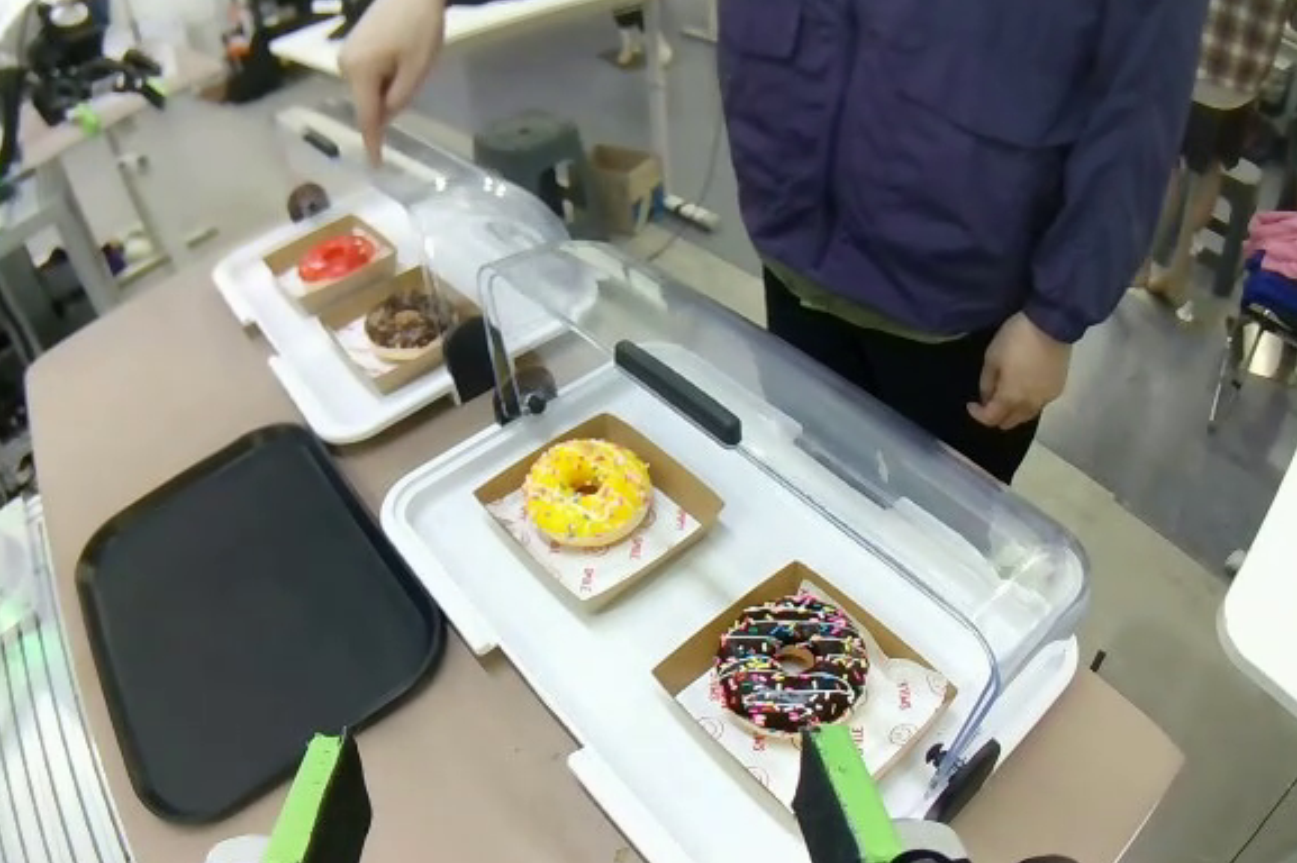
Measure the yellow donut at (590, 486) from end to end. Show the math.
Physical span ≈ 8.7 cm
Edge pixels: (524, 494), (650, 494)
Span in the image = 650 − 524 = 126 px
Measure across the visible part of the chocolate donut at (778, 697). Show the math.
Physical span ≈ 9.2 cm
Edge pixels: (717, 684), (865, 646)
Span in the image = √((865 − 717)² + (684 − 646)²) = 153 px
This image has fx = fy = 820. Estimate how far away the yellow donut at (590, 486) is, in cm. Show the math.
Depth = focal length × physical span / span in the image = 820 × 8.7 / 126 = 56.6 cm
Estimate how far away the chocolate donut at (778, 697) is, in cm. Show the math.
Depth = focal length × physical span / span in the image = 820 × 9.2 / 153 = 49.3 cm
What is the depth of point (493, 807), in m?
0.48
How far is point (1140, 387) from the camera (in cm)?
162.6
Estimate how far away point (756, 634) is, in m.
0.49
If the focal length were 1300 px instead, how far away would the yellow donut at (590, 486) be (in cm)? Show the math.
Depth = focal length × physical span / span in the image = 1300 × 8.7 / 126 = 89.8 cm
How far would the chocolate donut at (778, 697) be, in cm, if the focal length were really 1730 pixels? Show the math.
Depth = focal length × physical span / span in the image = 1730 × 9.2 / 153 = 104.0 cm
